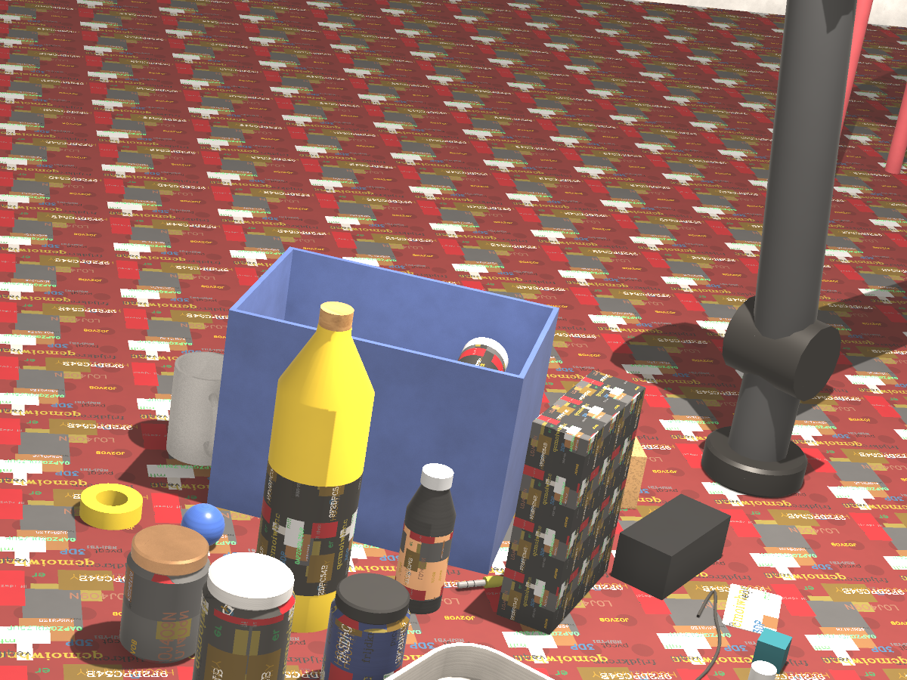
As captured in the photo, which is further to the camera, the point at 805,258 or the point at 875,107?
the point at 875,107

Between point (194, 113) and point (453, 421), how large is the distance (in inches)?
56.34

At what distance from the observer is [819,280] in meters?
2.10

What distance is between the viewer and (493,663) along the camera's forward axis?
173.7 centimetres

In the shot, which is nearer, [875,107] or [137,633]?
[137,633]

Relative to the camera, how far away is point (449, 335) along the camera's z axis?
6.756ft

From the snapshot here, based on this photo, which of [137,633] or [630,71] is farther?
[630,71]

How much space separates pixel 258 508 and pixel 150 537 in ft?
0.92

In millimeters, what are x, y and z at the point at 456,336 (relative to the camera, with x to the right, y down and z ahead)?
(4, -4, 2058)

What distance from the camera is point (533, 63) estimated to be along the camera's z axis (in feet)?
12.44

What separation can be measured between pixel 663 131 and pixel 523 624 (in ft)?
5.88

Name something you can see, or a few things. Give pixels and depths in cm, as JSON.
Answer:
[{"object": "bottle", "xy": [427, 539], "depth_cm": 180.9}]

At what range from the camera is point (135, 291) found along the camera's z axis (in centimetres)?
245.3

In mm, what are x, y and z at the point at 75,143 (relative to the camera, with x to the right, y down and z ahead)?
(-580, -301, 2937)

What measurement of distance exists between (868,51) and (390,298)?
2556 millimetres

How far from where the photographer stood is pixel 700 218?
3063mm

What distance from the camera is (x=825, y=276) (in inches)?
114.19

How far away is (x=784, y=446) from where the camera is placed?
2.19 m
